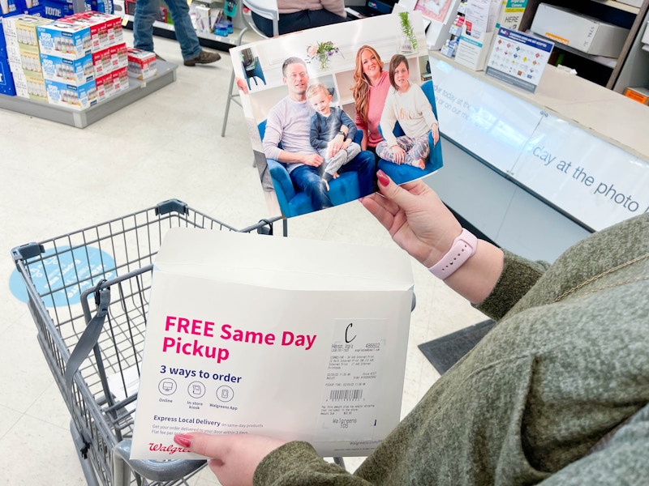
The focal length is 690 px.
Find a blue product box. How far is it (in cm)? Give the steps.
Pixel: (67, 69)
Edge pixels: (40, 65), (94, 72)
Span in the image = sqrt((94 - 40)**2 + (72 - 65)**2) = 54 px
Physical span ~ 17.3 cm
Distance from the camera = focal length * physical span / span in the image = 690 * 17.3 / 54 = 221.1 cm
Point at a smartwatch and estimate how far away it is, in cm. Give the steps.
Pixel: (456, 255)
Edge pixels: (436, 276), (474, 235)
Span in the image = sqrt((474 - 436)**2 + (276 - 235)**2) = 56 px
Physical span ~ 7.4 cm
Distance from the camera = focal length * physical span / span in the image = 690 * 7.4 / 56 = 91.2 cm
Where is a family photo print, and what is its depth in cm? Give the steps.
Pixel: (339, 110)
Edge pixels: (255, 154), (427, 65)
Span in the image = sqrt((427 - 255)**2 + (154 - 65)**2) = 194 px
Physical span ~ 24.8 cm
Distance from the camera = focal length * physical span / span in the image = 690 * 24.8 / 194 = 88.2 cm
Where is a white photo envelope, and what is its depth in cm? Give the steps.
Pixel: (272, 343)
Edge pixels: (145, 352), (406, 330)
Span in the image = sqrt((406 - 145)**2 + (352 - 330)**2) = 262 px
Physical span ~ 26.1 cm
Distance from the camera = focal length * physical span / span in the image = 690 * 26.1 / 262 = 68.7 cm
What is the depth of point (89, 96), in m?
2.297
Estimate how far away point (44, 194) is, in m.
1.890
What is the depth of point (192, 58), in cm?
306.9
